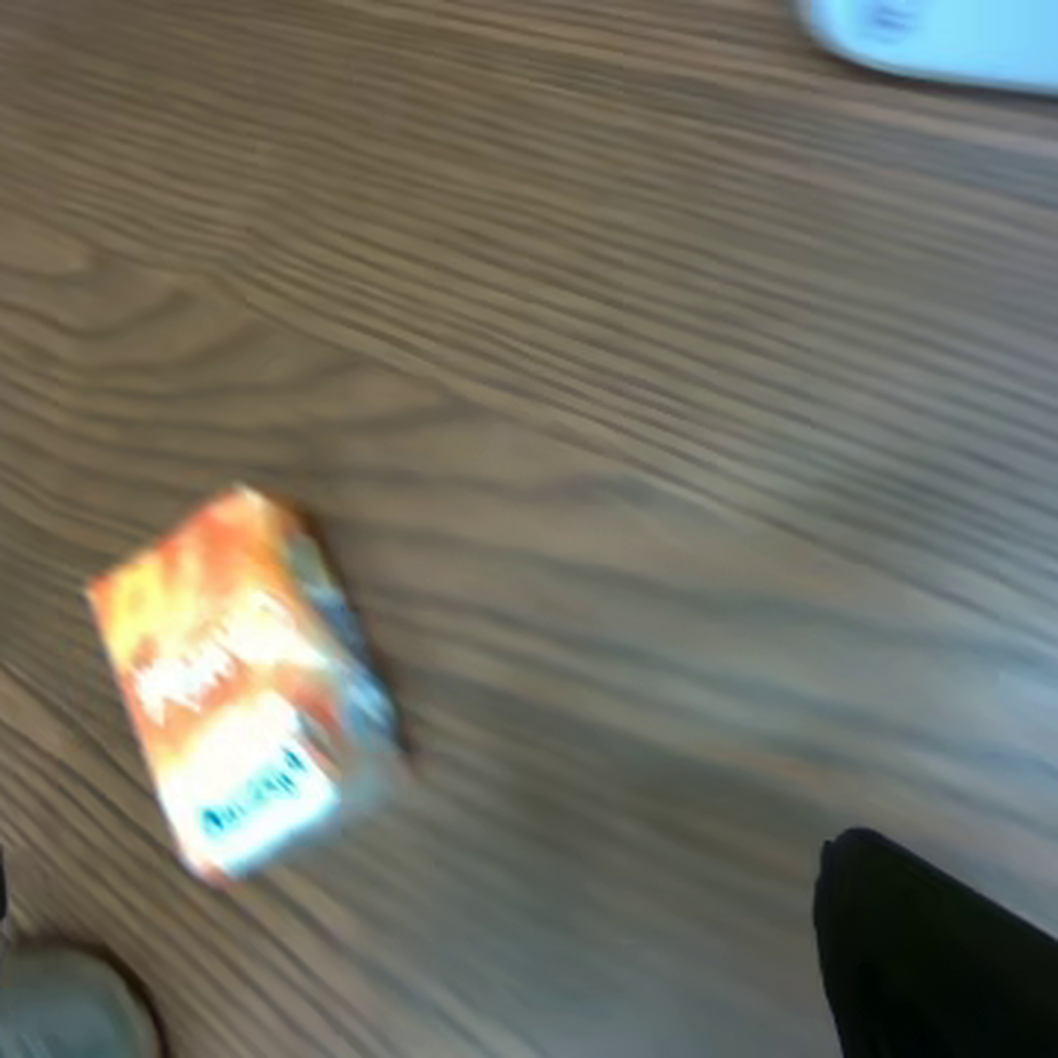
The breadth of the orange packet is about 5.5 cm.
